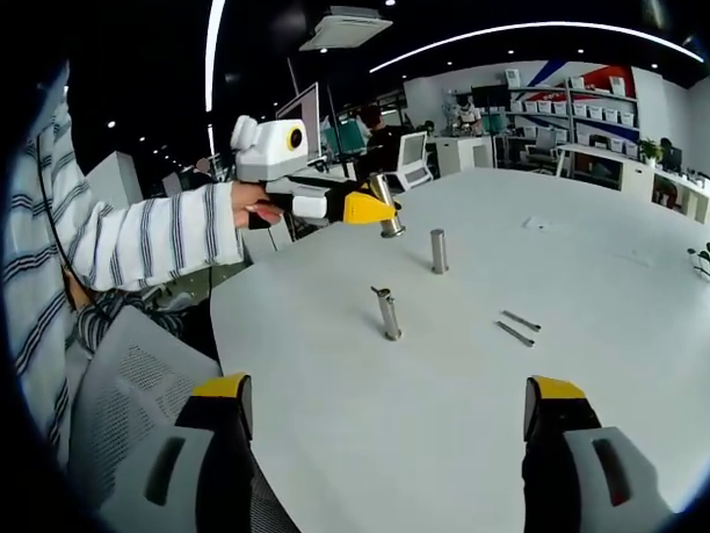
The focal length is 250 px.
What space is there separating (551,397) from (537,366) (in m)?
0.16

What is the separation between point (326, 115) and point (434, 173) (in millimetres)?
2265

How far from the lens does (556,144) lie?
306.9 centimetres

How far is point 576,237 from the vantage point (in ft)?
1.08

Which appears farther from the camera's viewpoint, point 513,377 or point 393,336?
point 393,336

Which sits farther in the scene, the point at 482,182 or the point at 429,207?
the point at 482,182

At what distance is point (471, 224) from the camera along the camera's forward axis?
18.54 inches

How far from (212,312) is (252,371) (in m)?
0.22

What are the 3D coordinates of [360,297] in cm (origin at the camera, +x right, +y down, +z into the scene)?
(0.7, 4.5, 35.1)

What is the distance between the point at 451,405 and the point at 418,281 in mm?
200

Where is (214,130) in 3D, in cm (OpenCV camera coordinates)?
(-304.5, -285.3, 399.6)

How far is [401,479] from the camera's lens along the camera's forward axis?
0.13 metres

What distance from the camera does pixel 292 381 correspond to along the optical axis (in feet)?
0.81

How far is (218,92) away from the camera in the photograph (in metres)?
3.29

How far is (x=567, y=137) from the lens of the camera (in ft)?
9.50

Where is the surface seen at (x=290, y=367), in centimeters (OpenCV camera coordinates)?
(-7.7, 11.7, 26.5)

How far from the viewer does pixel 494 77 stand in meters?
3.46

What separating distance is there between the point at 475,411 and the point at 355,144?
1.92m

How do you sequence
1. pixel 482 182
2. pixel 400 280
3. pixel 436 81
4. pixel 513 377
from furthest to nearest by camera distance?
pixel 436 81
pixel 482 182
pixel 400 280
pixel 513 377

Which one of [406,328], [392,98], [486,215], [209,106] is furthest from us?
[392,98]

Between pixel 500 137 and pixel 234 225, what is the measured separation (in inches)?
213.52

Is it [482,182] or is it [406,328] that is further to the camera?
[482,182]

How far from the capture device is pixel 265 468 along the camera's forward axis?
156mm
